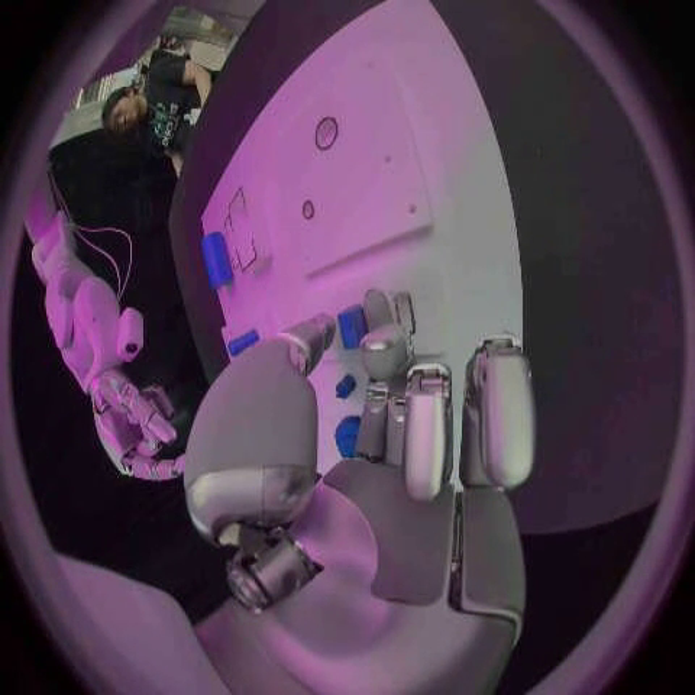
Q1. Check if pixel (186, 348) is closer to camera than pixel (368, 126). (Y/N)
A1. N

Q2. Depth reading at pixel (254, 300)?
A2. 222 mm

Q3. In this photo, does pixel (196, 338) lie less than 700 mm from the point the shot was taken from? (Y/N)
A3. Y

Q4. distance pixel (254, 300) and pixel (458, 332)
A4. 219 mm

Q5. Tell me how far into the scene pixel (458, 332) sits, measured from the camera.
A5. 118 mm

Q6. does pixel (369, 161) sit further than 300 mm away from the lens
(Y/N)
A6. N

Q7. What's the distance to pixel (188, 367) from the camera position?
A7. 493 mm

